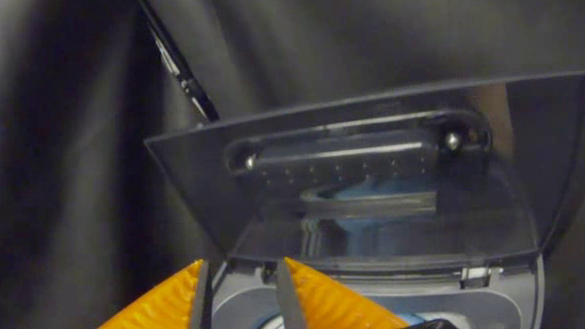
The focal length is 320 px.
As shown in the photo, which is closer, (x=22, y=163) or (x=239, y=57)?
(x=22, y=163)

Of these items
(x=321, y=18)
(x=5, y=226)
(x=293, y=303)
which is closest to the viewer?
(x=293, y=303)

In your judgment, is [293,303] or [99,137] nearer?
[293,303]

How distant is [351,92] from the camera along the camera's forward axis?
42.4 centimetres

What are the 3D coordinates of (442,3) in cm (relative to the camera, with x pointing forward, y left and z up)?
(29.8, -18.1, 20.0)

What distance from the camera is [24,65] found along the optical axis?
0.271 meters

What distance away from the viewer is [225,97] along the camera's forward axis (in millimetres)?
495

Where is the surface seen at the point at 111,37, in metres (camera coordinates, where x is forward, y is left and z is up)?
(0.369, 0.250, 0.203)

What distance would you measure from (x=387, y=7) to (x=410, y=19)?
0.031 m

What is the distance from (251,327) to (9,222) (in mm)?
302

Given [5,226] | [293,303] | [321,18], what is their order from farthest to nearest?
[321,18]
[5,226]
[293,303]

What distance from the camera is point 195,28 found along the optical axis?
0.413 m

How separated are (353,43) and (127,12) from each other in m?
0.333

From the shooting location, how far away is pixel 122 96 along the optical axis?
39.3 cm

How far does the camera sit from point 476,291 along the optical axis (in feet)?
0.727

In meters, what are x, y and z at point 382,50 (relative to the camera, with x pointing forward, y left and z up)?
(0.368, -0.116, 0.156)

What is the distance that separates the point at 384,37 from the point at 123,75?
35.4cm

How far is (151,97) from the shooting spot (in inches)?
17.03

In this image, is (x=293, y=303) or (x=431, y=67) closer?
(x=293, y=303)

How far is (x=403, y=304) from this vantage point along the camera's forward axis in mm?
266

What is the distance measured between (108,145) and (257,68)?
0.243 metres

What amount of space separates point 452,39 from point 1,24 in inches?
21.66

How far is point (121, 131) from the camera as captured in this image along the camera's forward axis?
39.4 cm
